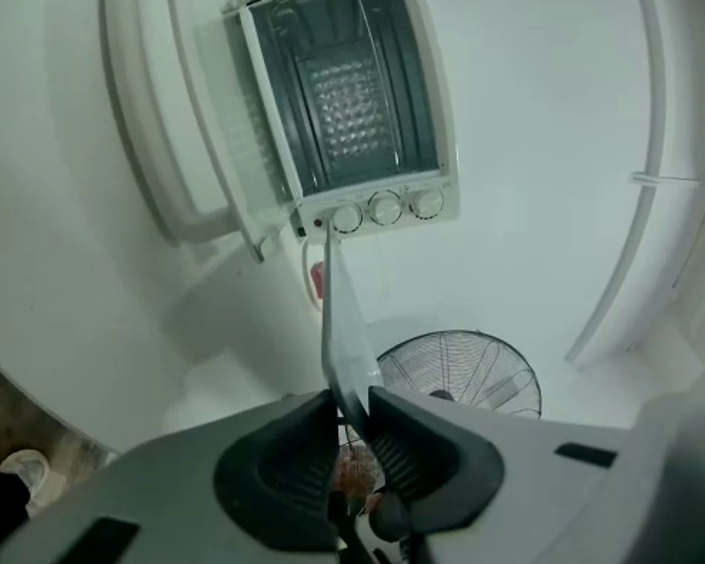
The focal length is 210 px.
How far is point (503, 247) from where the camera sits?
64.2 centimetres

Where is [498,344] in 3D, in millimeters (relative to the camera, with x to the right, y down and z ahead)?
(511, 220, 656)

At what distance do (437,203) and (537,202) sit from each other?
54.2 cm

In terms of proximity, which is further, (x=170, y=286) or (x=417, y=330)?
(x=417, y=330)

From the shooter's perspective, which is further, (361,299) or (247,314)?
(361,299)

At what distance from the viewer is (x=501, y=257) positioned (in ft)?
2.183

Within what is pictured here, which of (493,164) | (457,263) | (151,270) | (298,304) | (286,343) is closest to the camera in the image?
(151,270)

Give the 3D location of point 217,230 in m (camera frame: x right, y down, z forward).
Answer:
(-0.084, -0.032, 0.119)

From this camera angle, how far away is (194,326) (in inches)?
5.13

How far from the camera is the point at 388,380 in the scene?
73.6 cm

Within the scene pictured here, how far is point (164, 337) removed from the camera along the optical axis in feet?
0.339

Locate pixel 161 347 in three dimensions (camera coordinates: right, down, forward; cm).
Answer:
(-11.3, 4.0, 10.0)

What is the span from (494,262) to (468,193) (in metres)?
0.279

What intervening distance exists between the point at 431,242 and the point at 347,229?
40.6cm

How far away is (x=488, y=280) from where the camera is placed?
724 mm

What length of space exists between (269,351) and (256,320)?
4.1cm

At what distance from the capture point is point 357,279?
0.724 m

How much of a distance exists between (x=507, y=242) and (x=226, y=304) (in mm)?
796

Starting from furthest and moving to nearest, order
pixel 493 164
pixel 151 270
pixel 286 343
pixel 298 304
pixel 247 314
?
1. pixel 493 164
2. pixel 298 304
3. pixel 286 343
4. pixel 247 314
5. pixel 151 270

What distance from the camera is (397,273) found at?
710 millimetres

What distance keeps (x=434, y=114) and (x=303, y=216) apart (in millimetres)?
242

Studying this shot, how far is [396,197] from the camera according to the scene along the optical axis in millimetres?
299
